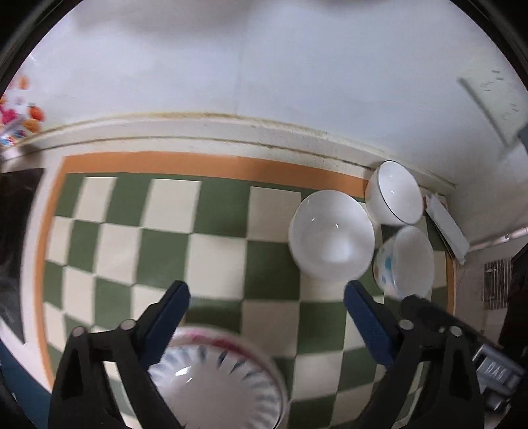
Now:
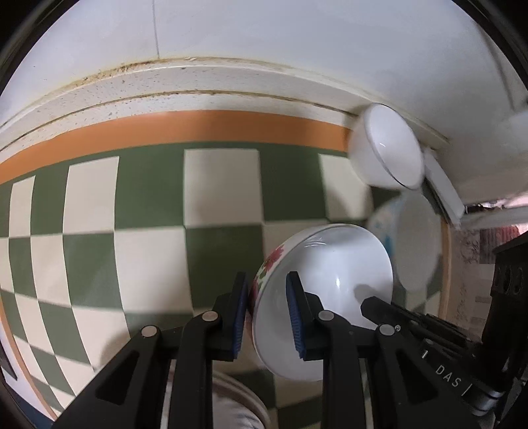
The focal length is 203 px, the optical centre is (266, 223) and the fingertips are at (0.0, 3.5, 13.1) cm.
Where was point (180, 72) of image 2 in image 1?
[250, 128]
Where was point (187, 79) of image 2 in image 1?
[254, 134]
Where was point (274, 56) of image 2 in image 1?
[316, 125]
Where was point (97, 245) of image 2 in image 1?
[173, 241]
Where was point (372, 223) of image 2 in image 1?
[379, 250]
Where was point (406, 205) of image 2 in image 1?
[404, 234]
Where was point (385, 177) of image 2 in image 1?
[390, 215]
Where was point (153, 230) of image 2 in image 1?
[222, 238]
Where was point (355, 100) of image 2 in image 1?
[373, 157]
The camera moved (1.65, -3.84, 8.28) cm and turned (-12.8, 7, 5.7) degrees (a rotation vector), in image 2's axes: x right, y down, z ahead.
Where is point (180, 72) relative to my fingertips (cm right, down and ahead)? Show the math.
Same point in image 1: (250, 128)
Lens distortion: too large to triangulate
Depth by eye ≈ 15.8 cm
Right of the camera ≈ -9.3 cm
Down from the camera ≈ -16.2 cm
From the fingertips = (right, down, depth) - fingertips = (-9.3, -16.2, 15.8) - (0.0, 3.5, 13.1) = (-9.3, -19.7, 2.7) cm
Between the fingers? no
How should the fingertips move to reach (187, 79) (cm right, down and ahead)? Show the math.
Same point in image 1: (254, 134)
Lens distortion: too large to triangulate
Depth by eye ≈ 17.1 cm
Right of the camera ≈ -8.8 cm
Down from the camera ≈ -16.1 cm
From the fingertips = (right, down, depth) - fingertips = (-8.8, -16.1, 17.1) - (0.0, 3.5, 13.1) = (-8.8, -19.6, 4.0) cm
Between the fingers? no
